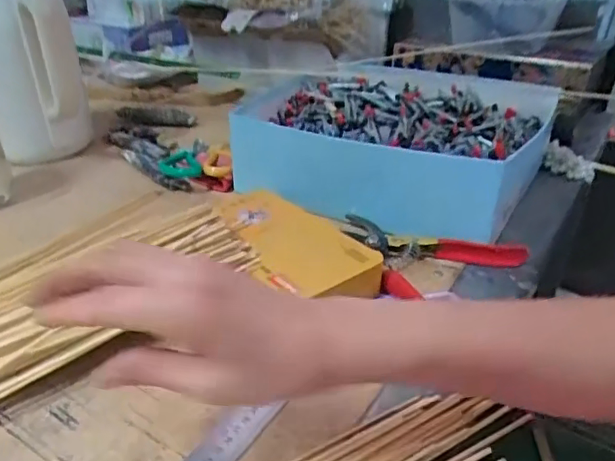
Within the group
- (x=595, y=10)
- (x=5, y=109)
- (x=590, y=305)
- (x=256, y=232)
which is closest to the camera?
(x=590, y=305)

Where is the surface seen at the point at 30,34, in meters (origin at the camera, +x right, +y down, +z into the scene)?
(-0.340, -0.240, 0.651)

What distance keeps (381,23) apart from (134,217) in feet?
2.647

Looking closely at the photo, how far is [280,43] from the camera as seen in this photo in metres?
1.030

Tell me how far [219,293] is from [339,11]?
92.3 cm

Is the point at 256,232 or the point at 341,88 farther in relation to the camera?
the point at 341,88

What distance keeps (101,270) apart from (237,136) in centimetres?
38.9

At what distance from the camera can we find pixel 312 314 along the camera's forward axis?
0.262 meters

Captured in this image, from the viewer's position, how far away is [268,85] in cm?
88.3

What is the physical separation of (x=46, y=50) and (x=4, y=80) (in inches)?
4.07

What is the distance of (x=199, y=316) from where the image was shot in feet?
0.763

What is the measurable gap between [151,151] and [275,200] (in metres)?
0.281

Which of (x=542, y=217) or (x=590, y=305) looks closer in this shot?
(x=590, y=305)

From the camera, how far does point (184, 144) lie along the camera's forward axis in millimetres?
863

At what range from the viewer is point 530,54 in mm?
873

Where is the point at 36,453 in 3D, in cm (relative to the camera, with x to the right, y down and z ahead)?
(-17.8, 14.7, 33.6)

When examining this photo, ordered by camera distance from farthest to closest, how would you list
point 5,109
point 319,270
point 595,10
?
point 595,10, point 5,109, point 319,270

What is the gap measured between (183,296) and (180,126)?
688 millimetres

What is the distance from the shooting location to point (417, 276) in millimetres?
520

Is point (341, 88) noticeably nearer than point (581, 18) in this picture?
Yes

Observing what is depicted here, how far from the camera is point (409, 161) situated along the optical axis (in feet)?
1.751

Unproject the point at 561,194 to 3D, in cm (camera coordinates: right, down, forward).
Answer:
(29.8, -4.2, 67.1)

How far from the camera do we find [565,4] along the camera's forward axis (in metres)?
0.864
